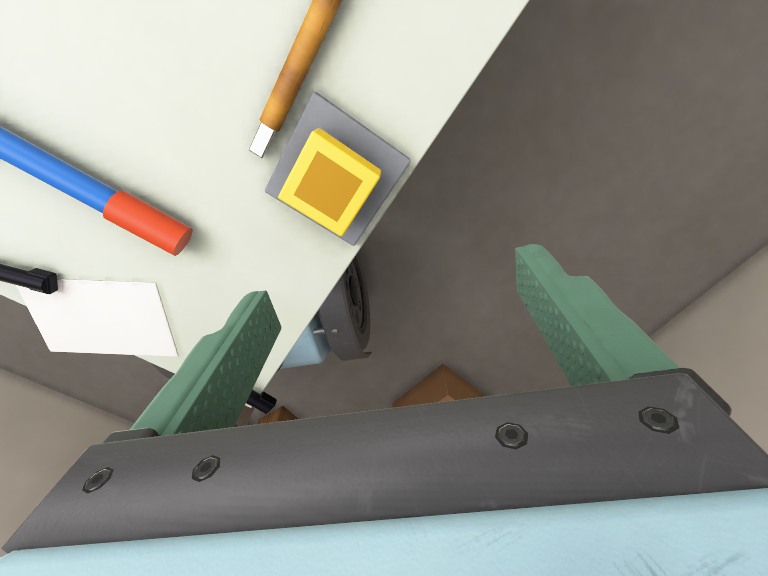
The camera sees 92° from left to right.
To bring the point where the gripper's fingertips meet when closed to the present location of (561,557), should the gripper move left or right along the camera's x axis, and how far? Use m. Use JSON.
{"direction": "right", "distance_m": 0.017}

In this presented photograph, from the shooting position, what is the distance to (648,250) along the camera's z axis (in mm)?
1123

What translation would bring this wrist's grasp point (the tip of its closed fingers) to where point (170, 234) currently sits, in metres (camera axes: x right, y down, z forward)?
(-0.178, -0.045, 0.150)

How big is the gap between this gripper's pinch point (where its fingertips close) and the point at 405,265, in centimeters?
102.6

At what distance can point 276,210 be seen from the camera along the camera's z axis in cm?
31.6

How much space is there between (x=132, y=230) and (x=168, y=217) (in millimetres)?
29

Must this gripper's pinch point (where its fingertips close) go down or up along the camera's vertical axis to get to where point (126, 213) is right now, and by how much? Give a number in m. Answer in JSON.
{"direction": "up", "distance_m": 0.060}

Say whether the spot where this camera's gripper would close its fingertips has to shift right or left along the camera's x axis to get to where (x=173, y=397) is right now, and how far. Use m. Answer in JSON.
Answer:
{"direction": "left", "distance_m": 0.060}

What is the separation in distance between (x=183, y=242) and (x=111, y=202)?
0.057 meters

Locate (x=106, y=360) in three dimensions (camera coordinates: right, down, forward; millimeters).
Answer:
(-1060, 277, 1409)

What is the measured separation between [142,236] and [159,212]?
0.024 meters

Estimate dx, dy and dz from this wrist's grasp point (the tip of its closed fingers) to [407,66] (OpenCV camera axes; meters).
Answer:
(0.014, -0.158, 0.109)

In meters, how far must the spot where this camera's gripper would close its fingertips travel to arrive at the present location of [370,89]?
0.187

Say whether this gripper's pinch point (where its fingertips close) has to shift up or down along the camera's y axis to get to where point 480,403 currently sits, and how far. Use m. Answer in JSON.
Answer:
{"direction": "down", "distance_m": 0.019}

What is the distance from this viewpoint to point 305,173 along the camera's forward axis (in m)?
0.255

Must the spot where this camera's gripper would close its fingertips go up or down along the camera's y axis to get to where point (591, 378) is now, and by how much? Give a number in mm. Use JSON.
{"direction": "down", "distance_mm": 21}

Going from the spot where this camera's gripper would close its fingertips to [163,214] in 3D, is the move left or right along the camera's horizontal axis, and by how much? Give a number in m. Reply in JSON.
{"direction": "left", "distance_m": 0.187}

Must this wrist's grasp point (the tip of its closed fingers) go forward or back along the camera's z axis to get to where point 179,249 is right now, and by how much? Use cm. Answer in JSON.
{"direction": "forward", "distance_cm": 16.6}

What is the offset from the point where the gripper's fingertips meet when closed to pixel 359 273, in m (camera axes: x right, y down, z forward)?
(-0.077, -0.045, 0.972)

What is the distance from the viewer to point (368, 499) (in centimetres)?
5.2
